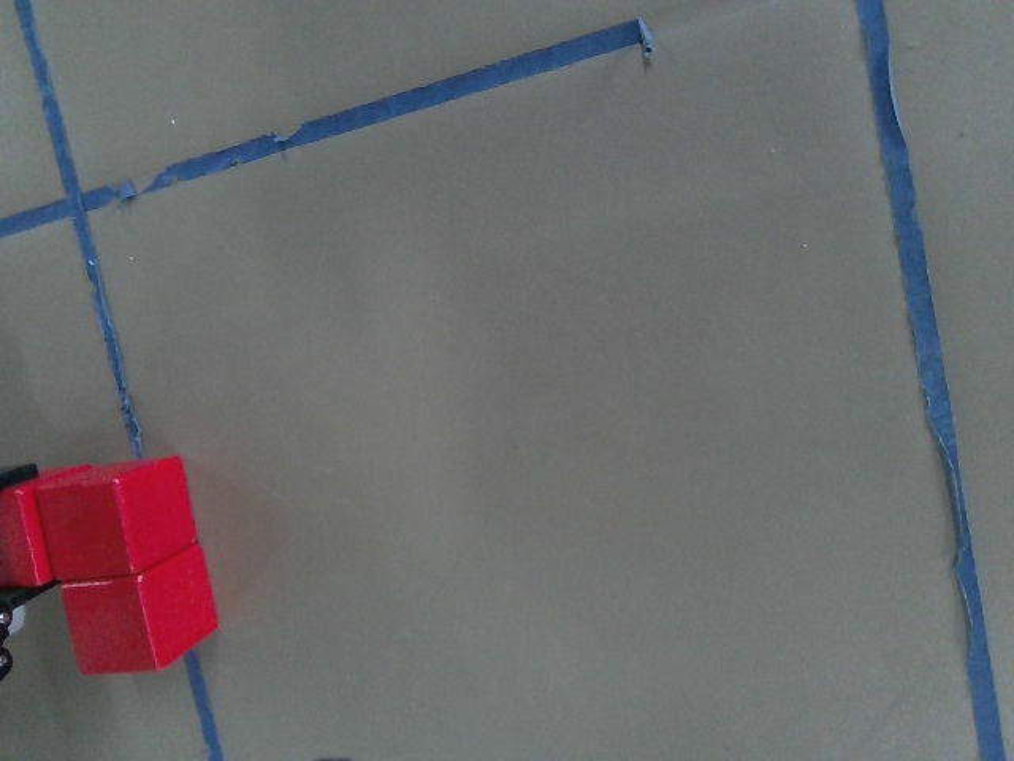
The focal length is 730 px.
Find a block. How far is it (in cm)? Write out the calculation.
Position in the image: (138, 622)
Opposite edges: (130, 575), (158, 668)
Apparent size = sqrt((158 - 130)^2 + (668 - 575)^2) = 97 px
True size ≈ 4.8 cm
Distance = focal length * true size / apparent size = 730 * 4.8 / 97 = 36.1 cm
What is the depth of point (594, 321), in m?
0.340
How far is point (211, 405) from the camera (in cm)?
39.1
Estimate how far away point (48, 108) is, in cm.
39.1
